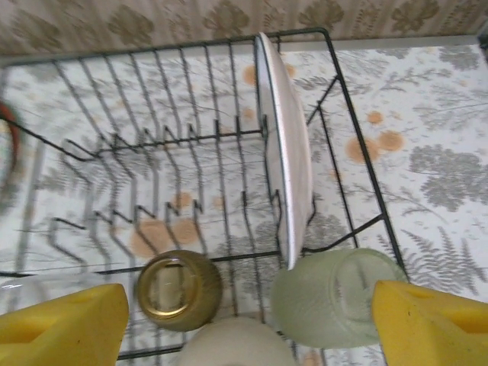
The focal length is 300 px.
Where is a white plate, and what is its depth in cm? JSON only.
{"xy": [288, 152], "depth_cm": 17.0}
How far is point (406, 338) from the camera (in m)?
0.076
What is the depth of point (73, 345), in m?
0.067
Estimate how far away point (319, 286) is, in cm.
20.3
